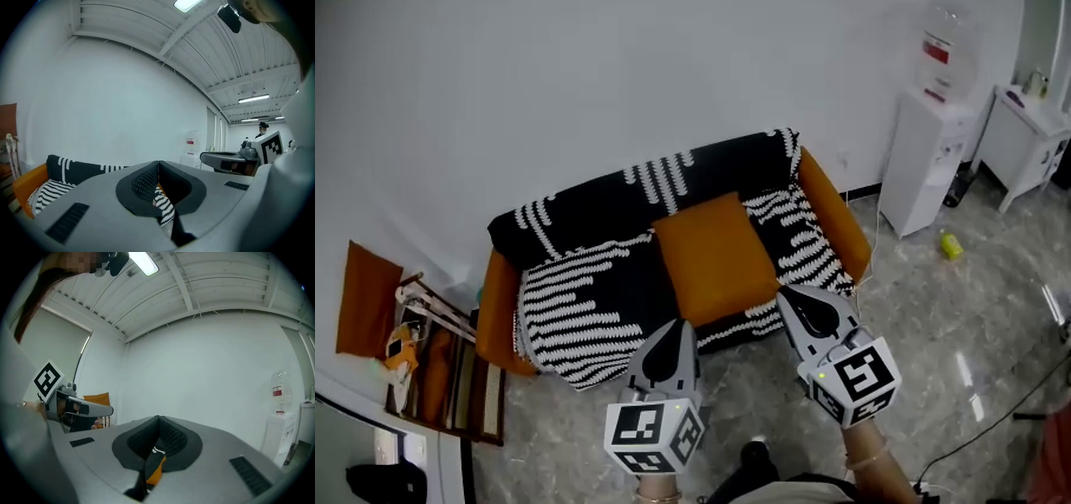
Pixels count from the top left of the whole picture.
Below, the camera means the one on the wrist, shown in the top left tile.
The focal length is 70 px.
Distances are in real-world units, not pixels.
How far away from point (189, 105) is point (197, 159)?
136.0 centimetres

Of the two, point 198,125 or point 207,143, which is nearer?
point 198,125

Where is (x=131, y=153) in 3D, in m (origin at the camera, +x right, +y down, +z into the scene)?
(-0.378, 0.420, 1.008)

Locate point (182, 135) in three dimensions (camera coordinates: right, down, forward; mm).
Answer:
(565, 243, 1628)

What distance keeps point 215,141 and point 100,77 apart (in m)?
4.629

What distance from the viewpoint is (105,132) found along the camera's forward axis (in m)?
0.848

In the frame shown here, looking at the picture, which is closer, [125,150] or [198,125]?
[125,150]

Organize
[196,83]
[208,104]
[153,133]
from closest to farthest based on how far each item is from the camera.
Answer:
[153,133] → [196,83] → [208,104]

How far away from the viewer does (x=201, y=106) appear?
2.327 m

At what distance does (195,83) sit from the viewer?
1984 millimetres

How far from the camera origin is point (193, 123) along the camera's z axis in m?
1.905

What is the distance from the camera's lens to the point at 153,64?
1.389m

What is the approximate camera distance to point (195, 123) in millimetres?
1993

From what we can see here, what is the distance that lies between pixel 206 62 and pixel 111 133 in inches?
100.58

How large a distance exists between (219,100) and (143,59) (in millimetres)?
3782

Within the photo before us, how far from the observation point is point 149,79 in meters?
1.289

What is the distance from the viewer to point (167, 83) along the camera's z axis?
1.528 metres
